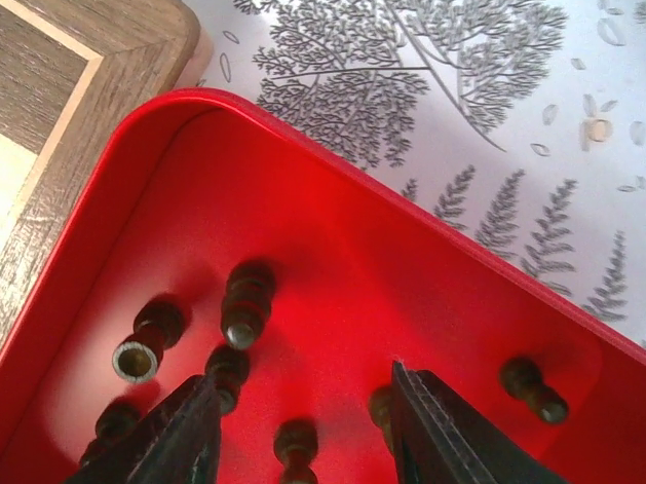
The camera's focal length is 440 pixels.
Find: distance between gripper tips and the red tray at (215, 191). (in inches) The red tray at (215, 191) is 3.1in away.
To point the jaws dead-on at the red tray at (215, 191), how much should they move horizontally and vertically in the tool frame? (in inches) You'd move 1.4in to the left and 0.9in up.
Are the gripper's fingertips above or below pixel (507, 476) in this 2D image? In the 2D image, the gripper's fingertips are above pixel (507, 476).
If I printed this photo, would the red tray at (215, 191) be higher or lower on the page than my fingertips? The red tray at (215, 191) is higher in the photo.
